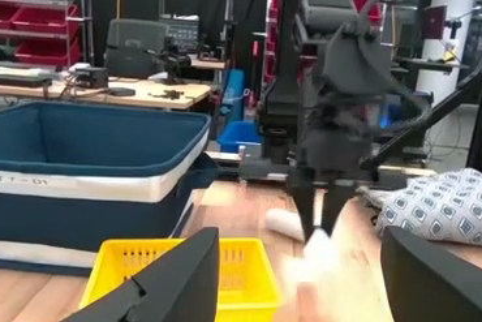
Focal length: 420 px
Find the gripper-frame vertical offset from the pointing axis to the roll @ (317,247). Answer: down: 18.6 centimetres
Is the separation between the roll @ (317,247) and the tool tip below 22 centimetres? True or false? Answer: false
